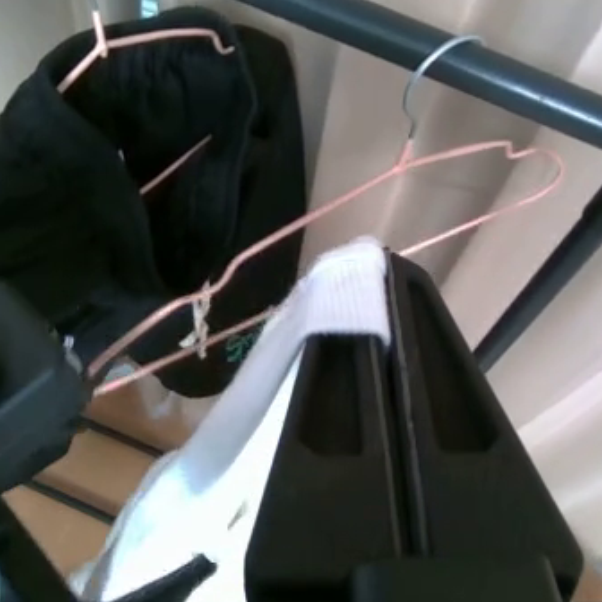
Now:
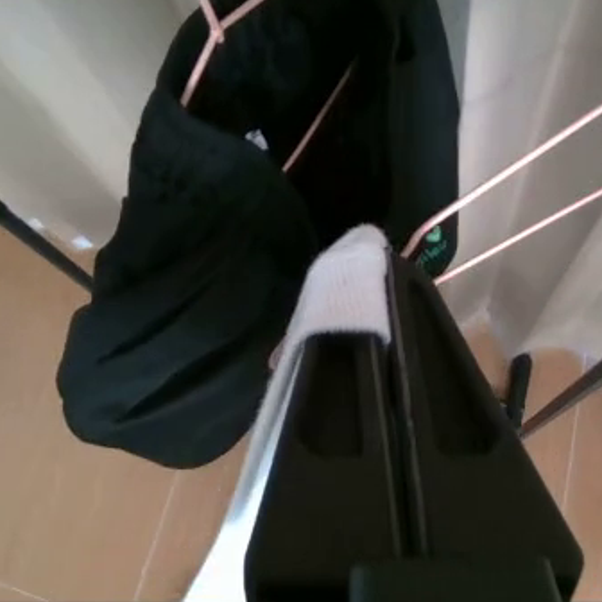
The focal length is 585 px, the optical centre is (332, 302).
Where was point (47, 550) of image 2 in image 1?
out of view
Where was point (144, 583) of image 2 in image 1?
out of view
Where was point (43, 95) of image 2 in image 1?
out of view
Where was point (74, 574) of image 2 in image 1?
out of view
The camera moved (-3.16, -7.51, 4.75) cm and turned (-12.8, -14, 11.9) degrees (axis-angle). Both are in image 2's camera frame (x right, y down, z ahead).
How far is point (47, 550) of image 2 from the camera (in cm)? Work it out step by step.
Match in image 1: out of view, so can't triangulate
Depth by eye ≈ 131.6 cm
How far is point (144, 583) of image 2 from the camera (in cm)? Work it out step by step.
Match in image 1: out of view, so can't triangulate
Depth by eye ≈ 126.7 cm
